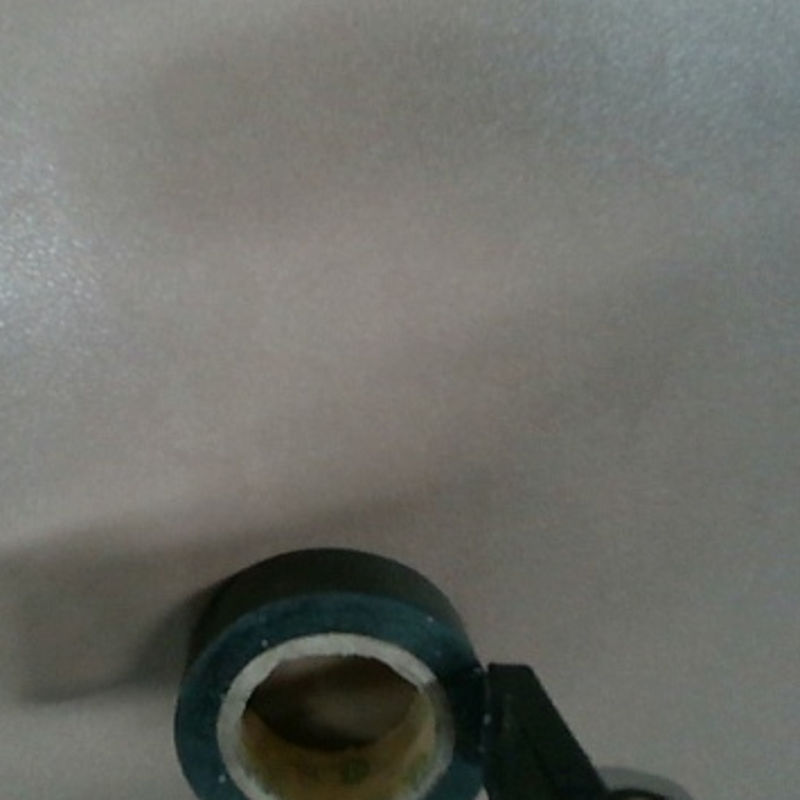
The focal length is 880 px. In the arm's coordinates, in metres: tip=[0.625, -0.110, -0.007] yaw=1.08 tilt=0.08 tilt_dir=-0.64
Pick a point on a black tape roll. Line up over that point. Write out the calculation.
Black tape roll: at (341, 794)
Going straight down, the gripper lands at: (224, 718)
Offset right in the image ~ 0.021 m
Offset up in the image ~ -0.008 m
Image right, in the arm's axes = (cos(yaw), sin(yaw)) = (cos(1.08), sin(1.08)) = (0.471, 0.882)
Image up, in the arm's axes = (-sin(yaw), cos(yaw)) = (-0.882, 0.471)
Move = offset right * image right + offset up * image up = 0.021 * (0.471, 0.882) + (-0.008) * (-0.882, 0.471) = (0.017, 0.015) m
Target = tip + move = (0.625, -0.110) + (0.017, 0.015) = (0.642, -0.095) m
Length of the move = sqrt(0.017**2 + 0.015**2) = 0.023 m
Lined up before the move (within 0.02 m)? 0.023 >= 0.02, so no
